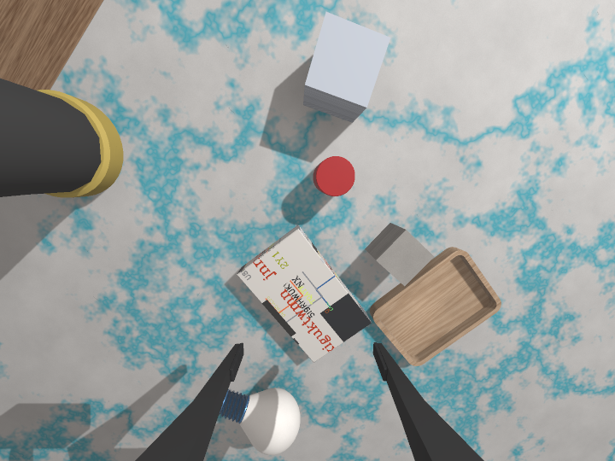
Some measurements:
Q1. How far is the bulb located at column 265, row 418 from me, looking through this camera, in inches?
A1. 9.6 in

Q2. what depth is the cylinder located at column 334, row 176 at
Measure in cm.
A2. 20.7 cm

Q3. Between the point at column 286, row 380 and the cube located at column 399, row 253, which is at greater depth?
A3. the point at column 286, row 380

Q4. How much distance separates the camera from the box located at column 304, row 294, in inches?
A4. 9.7 in

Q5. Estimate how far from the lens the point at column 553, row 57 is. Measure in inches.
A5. 9.2 in

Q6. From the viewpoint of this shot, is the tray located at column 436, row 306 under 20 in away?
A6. yes

